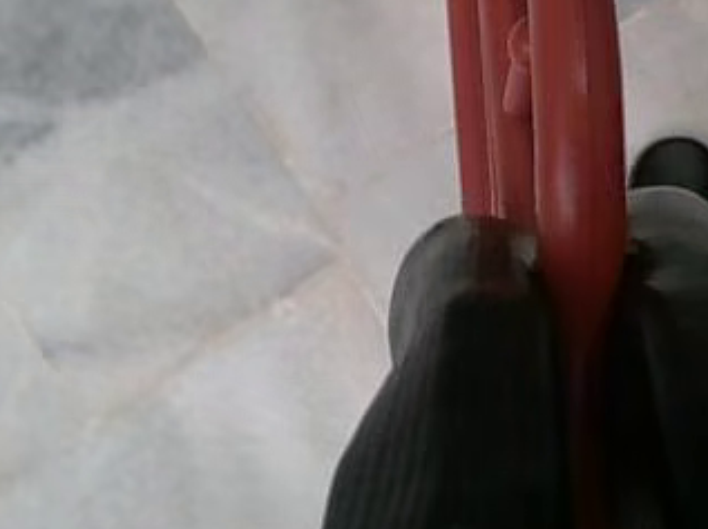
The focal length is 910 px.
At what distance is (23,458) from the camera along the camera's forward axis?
767 mm

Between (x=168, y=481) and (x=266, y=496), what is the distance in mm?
78

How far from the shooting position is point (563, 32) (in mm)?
73

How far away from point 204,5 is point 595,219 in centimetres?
63.2

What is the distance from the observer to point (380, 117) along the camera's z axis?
641 millimetres

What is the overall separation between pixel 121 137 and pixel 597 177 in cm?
66.2

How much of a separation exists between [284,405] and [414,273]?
2.076 feet

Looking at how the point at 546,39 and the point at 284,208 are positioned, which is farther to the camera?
the point at 284,208

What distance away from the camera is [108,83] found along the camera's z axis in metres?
0.70

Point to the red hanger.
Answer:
(557, 43)

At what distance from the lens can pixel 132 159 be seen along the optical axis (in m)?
0.70

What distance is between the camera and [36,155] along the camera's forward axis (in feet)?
2.38

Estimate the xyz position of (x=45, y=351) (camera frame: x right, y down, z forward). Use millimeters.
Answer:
(-234, 65, 751)

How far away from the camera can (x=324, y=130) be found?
65.4cm

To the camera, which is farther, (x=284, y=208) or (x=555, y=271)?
(x=284, y=208)

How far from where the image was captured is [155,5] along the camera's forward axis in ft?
2.22

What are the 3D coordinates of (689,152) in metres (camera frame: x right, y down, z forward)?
(0.223, -0.074, 0.572)
